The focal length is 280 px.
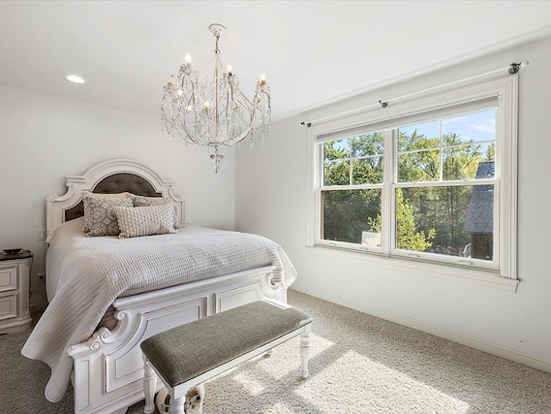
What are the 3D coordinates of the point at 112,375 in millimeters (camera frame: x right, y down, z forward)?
(-868, 897, 1447)

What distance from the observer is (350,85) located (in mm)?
2699

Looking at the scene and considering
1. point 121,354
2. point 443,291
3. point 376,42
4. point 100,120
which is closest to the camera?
point 121,354

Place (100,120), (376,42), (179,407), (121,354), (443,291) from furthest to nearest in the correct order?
(100,120)
(443,291)
(376,42)
(121,354)
(179,407)

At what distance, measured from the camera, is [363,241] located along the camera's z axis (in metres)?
3.05

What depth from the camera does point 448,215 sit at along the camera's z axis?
2.47 metres

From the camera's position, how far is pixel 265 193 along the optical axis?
13.0ft

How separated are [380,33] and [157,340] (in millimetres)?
2299

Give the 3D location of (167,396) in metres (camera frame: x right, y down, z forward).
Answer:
(-0.60, 1.04, 1.51)

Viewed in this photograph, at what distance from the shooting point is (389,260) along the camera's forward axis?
2.71 meters

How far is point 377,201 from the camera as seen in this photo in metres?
2.95

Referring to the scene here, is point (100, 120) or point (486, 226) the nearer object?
point (486, 226)

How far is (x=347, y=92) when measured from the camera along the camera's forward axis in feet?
9.36

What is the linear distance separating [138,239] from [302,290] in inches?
83.5

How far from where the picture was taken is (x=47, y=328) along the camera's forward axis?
1.39 metres

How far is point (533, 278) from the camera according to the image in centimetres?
199

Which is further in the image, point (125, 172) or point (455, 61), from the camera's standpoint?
point (125, 172)

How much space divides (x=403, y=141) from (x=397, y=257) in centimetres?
114

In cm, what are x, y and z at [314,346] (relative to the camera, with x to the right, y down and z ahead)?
(31, 111, 221)

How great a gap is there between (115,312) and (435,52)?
2.78m

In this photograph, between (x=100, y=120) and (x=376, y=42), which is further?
(x=100, y=120)

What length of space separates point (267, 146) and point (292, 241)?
1399mm

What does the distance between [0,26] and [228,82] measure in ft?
5.03
